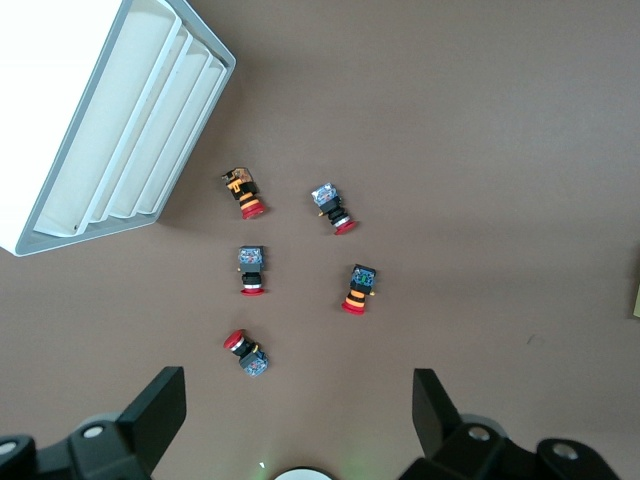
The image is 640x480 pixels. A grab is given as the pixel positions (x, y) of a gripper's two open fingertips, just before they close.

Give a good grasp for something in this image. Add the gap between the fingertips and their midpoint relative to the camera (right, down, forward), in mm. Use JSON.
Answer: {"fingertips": [[343, 284], [379, 294]], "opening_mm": 61, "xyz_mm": [62, 74, 634]}

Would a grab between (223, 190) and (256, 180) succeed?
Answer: Yes

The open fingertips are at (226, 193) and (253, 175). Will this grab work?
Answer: Yes

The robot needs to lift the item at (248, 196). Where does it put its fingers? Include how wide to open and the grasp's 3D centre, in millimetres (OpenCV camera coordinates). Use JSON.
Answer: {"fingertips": [[231, 200], [259, 184]], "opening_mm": 53, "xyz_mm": [-123, -81, 613]}

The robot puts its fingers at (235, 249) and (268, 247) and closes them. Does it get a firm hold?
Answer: Yes

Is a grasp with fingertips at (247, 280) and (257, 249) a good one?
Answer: No

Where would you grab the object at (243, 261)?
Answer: [[235, 271], [269, 270]]

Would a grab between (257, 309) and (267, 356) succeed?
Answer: No

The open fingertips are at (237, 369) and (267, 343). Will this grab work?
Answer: Yes

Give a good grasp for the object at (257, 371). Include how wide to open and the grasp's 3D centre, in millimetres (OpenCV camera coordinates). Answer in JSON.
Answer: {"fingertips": [[236, 360], [260, 342]], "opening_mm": 55, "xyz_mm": [-128, 182, 657]}

